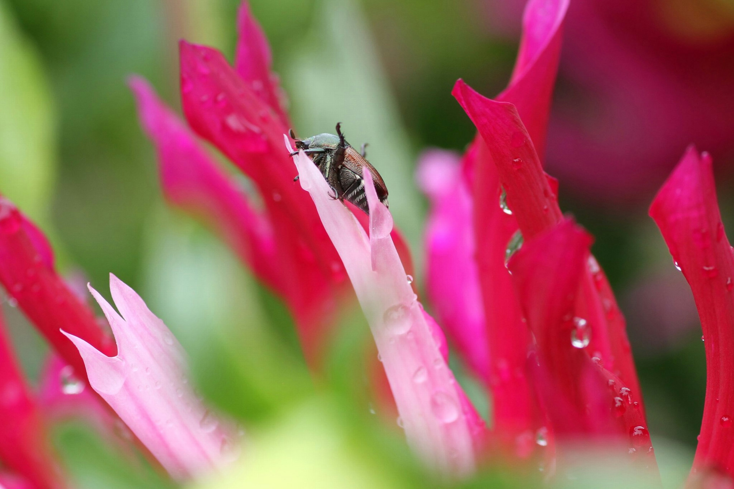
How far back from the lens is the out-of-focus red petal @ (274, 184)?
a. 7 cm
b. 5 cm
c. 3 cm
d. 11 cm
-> d.
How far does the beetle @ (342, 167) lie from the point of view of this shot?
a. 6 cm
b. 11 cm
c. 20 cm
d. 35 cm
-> b.
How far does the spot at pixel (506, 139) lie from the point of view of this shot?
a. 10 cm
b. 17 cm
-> a.
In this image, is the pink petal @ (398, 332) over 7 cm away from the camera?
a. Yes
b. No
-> a.
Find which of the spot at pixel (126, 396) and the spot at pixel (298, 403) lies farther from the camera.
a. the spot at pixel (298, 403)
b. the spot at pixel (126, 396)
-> b.
